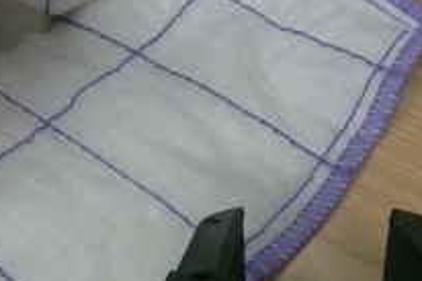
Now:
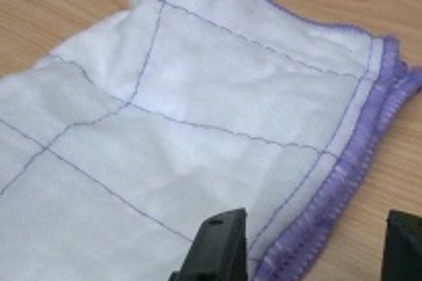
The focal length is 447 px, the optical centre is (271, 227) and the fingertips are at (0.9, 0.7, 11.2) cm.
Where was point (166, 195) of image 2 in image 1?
[171, 174]
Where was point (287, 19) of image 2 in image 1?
out of view
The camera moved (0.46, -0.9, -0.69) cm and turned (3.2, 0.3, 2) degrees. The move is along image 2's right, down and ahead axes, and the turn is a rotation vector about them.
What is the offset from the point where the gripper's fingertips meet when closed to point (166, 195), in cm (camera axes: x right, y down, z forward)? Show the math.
Same point in image 1: (171, 174)
Lens distortion: small
Corrected for the turn = (171, 174) rotated by (-3.2, -0.3, -2) degrees = (168, 203)
Shift in y = 203 − 195 = 8 px, too small to triangulate
Estimated depth ≈ 16.0 cm
Right of the camera = (x − centre x) × depth / focal length = (166 − 271) × 16.0 / 447 = -3.8 cm
Down from the camera = (y − centre y) × depth / focal length = (195 − 227) × 16.0 / 447 = -1.1 cm
From the fingertips = (right, down, depth) − fingertips = (-3.8, -1.1, 16.0) − (0.9, 0.7, 11.2) = (-4.7, -1.8, 4.8) cm
Between the fingers? no
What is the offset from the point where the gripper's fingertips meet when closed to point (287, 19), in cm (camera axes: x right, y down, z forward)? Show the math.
Same point in image 1: out of view, so can't triangulate
Estimated depth ≈ 19.9 cm
Right of the camera = (x − centre x) × depth / focal length = (287 − 271) × 19.9 / 447 = 0.7 cm
Down from the camera = (y − centre y) × depth / focal length = (19 − 227) × 19.9 / 447 = -9.3 cm
From the fingertips = (right, down, depth) − fingertips = (0.7, -9.3, 19.9) − (0.9, 0.7, 11.2) = (-0.2, -10.0, 8.7) cm
Between the fingers? no
